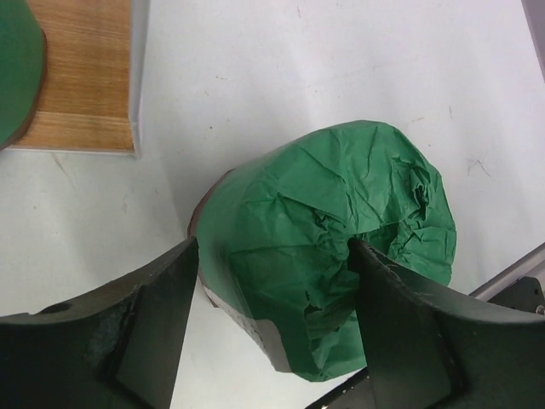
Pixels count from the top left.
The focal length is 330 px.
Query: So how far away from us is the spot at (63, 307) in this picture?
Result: 8.1 cm
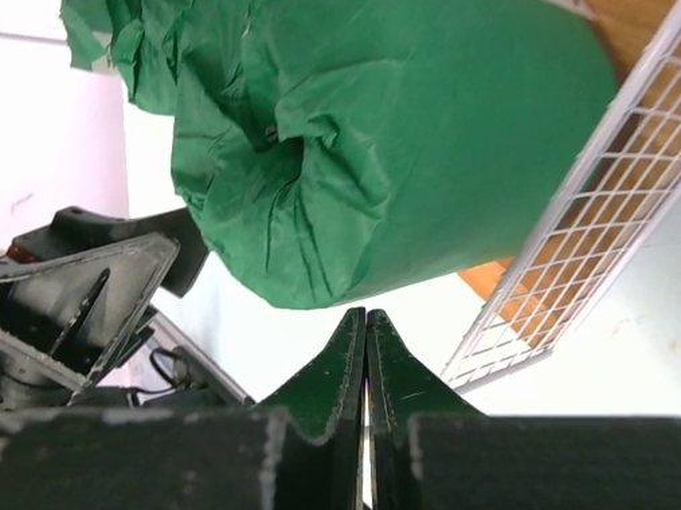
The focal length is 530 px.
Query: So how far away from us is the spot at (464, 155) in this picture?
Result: 12.3 cm
